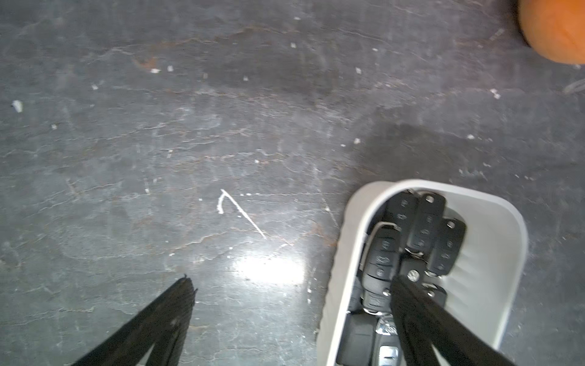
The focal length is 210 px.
If the gripper had to move its fingertip point to the white scratch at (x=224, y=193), what x, y, z displacement in cm along the camera axes (x right, y forward, z up) would that be?

(-7.2, 12.4, 3.2)

From the spot where the gripper fingertips meet, where is the car key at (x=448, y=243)? I want three numbers in cm, along the camera axes x right, y forward, z up.

(17.5, 13.4, -2.1)

